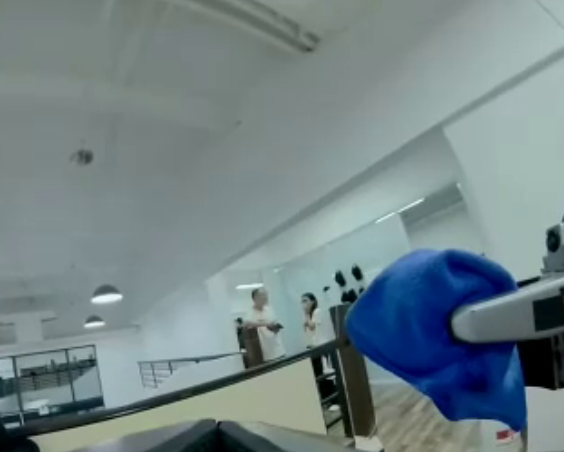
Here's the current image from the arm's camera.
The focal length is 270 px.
Does point (349, 98) appear deeper in the image than point (73, 255)? Answer yes or no.
No
In this picture, how far from the camera is point (64, 300)?
Close to 15.8 feet.
Need the closer of point (184, 48) and point (214, 82) to the camera.
It's point (184, 48).
Along the viewing direction, how far away is point (369, 251)?
Maybe 14.0 feet.
What distance separates point (307, 149) from the camera?
Point (307, 149) sits about 8.5 feet away.
how far between point (64, 300) and point (369, 251)
Around 20.9 feet.
What's the distance between point (184, 48) and point (307, 149)?
It's about 4.7 feet.
Point (73, 255) to point (349, 98), how far?
About 15.6 feet.
